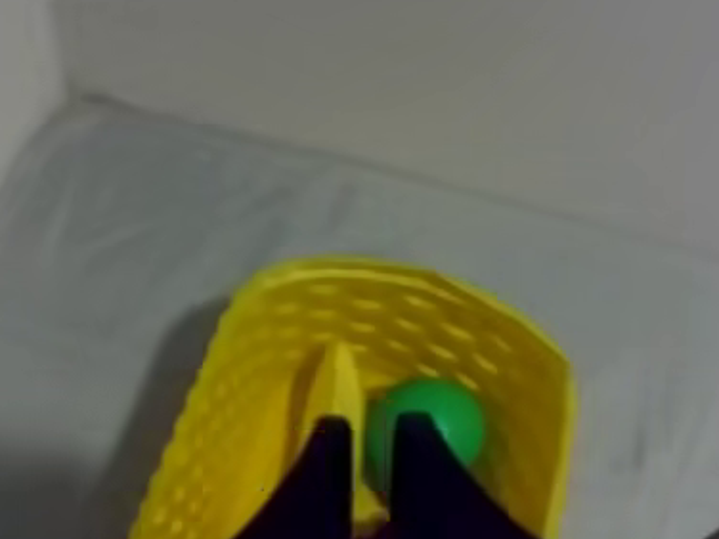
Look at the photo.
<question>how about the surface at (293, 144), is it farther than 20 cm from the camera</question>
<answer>Yes.</answer>
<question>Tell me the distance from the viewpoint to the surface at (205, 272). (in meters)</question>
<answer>0.522 m.</answer>
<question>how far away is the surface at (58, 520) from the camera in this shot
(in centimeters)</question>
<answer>40.9 cm.</answer>
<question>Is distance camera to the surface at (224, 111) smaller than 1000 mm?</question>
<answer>Yes.</answer>
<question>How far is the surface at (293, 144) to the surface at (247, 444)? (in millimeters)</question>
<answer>268 mm.</answer>
